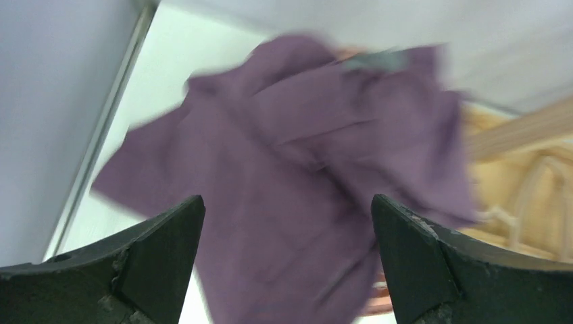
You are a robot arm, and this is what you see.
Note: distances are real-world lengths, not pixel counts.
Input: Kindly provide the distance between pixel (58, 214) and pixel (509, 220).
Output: Pixel (58, 214) and pixel (509, 220) sit about 764 mm from each other.
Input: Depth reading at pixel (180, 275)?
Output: Pixel (180, 275) is at a depth of 115 mm.
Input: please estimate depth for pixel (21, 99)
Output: Relative to the camera, pixel (21, 99) sits at a depth of 316 mm.
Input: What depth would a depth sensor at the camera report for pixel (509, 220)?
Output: The z-distance from the camera to pixel (509, 220) is 554 mm.
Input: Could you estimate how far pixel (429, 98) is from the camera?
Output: Measured from the camera, pixel (429, 98) is 276 mm away.
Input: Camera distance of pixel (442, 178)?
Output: Seen from the camera, pixel (442, 178) lies at a depth of 275 mm.
